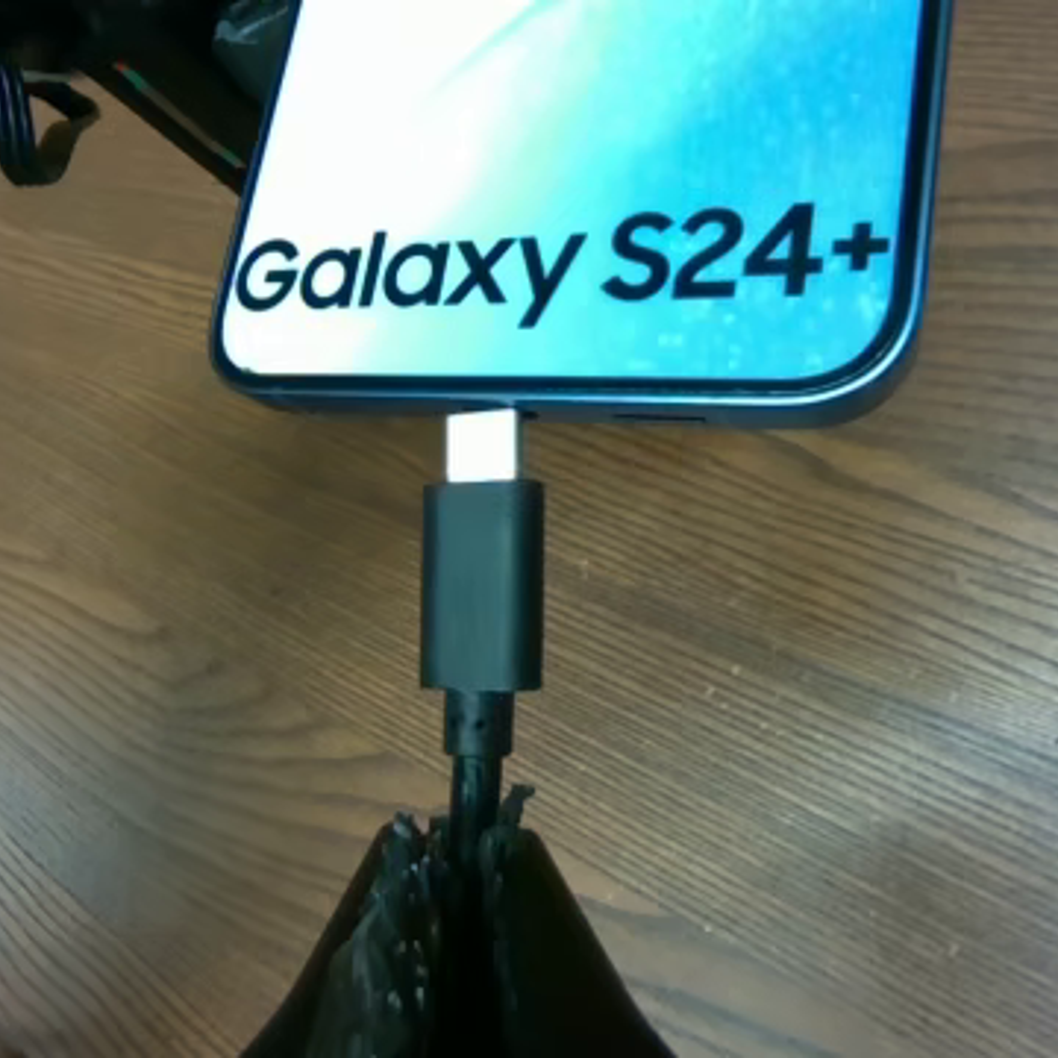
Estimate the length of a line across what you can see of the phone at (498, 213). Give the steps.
Real span ≈ 7.2 cm
Edges: (242, 213), (930, 213)
Span in the image = 930 - 242 = 688 px
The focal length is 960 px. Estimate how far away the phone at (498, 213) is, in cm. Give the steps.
Distance = focal length · real span / span in the image = 960 · 7.2 / 688 = 10.0 cm
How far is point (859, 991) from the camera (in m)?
0.271
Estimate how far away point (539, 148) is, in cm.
9.7
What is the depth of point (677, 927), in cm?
29.7
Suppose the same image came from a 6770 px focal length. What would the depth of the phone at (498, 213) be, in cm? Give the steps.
Distance = focal length · real span / span in the image = 6770 · 7.2 / 688 = 70.8 cm
